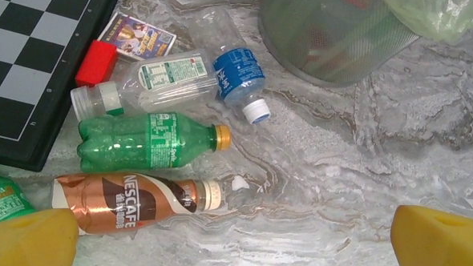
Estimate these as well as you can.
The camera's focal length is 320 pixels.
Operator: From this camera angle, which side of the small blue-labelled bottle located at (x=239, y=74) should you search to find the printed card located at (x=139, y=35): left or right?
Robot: left
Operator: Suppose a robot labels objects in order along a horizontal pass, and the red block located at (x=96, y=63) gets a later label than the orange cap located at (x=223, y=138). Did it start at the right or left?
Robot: right
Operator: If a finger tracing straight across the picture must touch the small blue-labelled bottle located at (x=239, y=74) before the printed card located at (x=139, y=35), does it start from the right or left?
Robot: right
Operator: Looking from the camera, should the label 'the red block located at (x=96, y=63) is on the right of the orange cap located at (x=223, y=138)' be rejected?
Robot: yes
